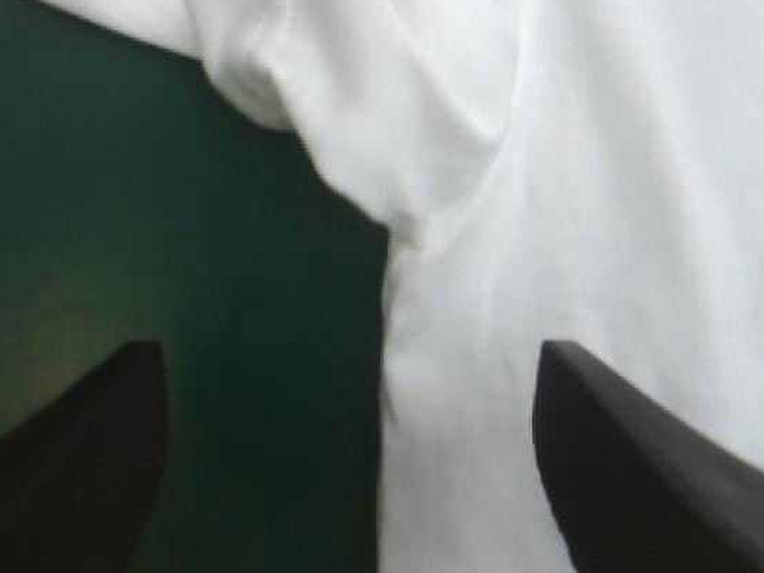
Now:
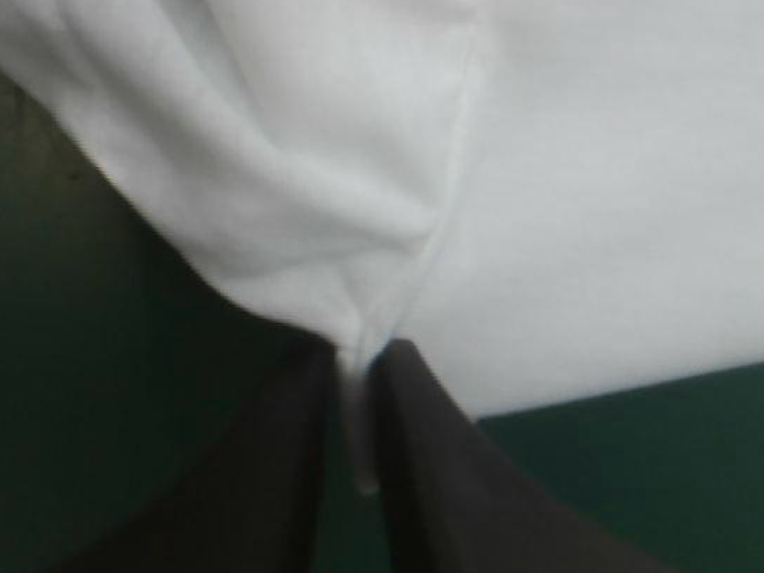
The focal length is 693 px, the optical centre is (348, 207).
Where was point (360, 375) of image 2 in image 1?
moved
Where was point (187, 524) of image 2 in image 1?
on the gripper
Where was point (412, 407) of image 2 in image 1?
on the gripper
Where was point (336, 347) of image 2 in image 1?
moved
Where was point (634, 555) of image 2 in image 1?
on the gripper
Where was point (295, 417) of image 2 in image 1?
on the gripper
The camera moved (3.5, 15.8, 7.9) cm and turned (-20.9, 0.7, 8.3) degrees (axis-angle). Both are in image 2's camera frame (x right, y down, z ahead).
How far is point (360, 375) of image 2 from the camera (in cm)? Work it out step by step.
Match in image 1: it moved, so can't triangulate
Depth ≈ 11.5 cm
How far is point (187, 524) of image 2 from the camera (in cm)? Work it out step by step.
Match in image 1: it moves with the camera, so can't triangulate
Depth ≈ 6.7 cm
